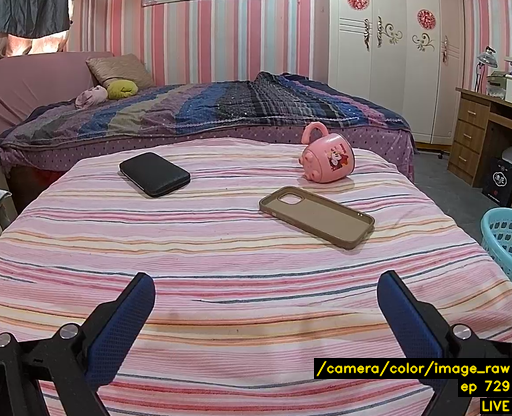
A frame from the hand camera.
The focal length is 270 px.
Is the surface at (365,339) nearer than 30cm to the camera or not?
Yes
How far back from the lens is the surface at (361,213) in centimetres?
Around 34.4cm
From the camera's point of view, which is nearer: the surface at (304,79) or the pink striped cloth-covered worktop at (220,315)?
The pink striped cloth-covered worktop at (220,315)
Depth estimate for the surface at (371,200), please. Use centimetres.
Around 38.3cm
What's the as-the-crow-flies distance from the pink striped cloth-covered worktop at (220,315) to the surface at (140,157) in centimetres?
Around 39.6cm
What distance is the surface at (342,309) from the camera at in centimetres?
Around 21.8cm
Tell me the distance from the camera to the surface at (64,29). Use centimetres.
Around 139.8cm
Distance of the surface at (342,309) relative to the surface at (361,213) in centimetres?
Around 16.3cm
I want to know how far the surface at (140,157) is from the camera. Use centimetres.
Around 49.9cm
